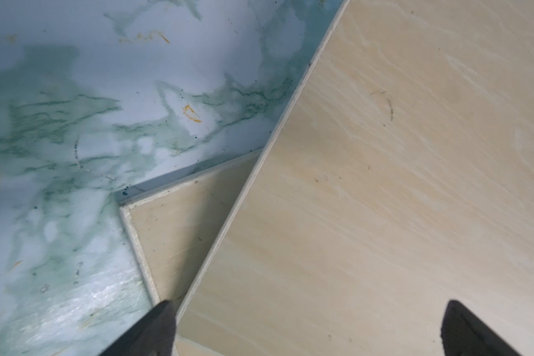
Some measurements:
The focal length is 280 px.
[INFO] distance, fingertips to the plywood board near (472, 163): 15.2 cm
